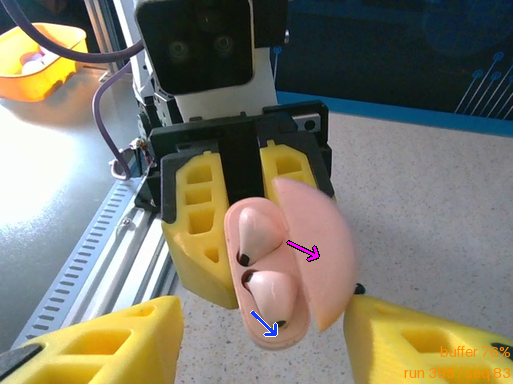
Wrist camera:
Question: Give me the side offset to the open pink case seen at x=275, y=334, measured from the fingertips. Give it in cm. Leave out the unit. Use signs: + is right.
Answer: +0.4

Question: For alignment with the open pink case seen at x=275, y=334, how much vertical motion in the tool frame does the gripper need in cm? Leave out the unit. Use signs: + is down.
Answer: +0.4

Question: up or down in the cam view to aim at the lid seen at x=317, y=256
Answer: up

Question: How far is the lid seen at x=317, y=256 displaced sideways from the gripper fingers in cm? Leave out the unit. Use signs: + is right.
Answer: +1.5

